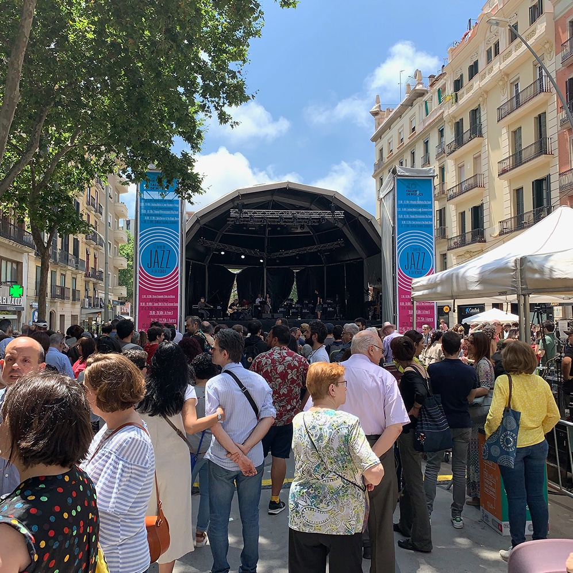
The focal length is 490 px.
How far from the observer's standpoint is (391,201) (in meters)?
13.1

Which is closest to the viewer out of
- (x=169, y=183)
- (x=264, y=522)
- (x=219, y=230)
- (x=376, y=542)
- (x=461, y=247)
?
(x=376, y=542)

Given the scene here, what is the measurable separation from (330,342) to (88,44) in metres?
6.39

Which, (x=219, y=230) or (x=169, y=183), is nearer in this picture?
(x=169, y=183)

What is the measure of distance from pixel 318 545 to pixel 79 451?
1.56 meters

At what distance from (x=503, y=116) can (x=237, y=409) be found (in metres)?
24.7

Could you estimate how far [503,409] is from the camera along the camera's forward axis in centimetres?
355

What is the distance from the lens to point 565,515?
14.2ft

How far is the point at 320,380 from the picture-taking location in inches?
99.9

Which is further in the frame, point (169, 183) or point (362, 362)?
point (169, 183)

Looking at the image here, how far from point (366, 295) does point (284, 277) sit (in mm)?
4834

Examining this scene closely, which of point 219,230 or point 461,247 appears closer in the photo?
point 219,230

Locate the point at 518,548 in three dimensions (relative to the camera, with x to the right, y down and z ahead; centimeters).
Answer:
(90, 102, 190)

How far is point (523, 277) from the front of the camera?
15.6 ft

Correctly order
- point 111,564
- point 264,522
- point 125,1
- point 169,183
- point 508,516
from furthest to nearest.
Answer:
point 169,183, point 125,1, point 264,522, point 508,516, point 111,564

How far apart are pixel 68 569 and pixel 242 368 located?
6.72 ft

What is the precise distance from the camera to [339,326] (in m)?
7.34

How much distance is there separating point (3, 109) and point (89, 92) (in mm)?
2196

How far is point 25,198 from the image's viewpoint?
11.2 metres

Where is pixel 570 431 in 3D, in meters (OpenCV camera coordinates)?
(2.76, 1.41, 4.73)

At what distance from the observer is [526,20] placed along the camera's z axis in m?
22.2

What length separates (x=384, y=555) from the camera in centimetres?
299

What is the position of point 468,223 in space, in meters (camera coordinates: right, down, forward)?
(10.18, -3.54, 27.31)
